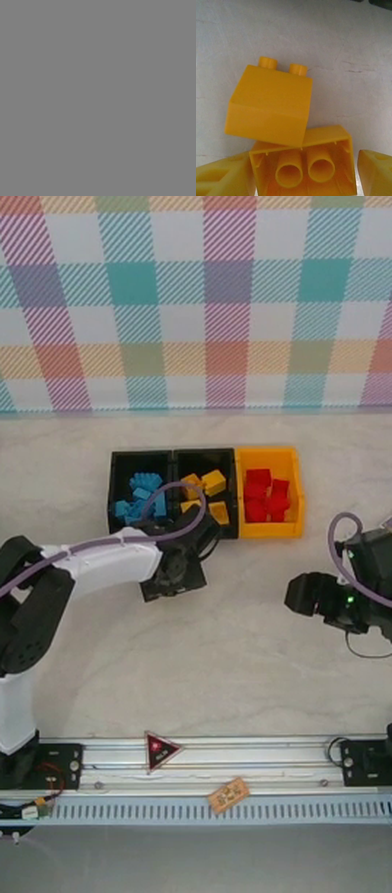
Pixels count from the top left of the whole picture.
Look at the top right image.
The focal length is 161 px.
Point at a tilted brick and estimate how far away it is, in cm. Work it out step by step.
Position in the image: (270, 106)
Edge pixels: (233, 93), (309, 108)
Span in the image = sqrt((309 - 233)^2 + (108 - 93)^2) = 77 px
Real span: about 3.1 cm
Distance from the camera = focal length * real span / span in the image = 161 * 3.1 / 77 = 6.5 cm
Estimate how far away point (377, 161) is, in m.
0.074
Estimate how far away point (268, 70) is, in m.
0.076
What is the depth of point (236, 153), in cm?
9.6
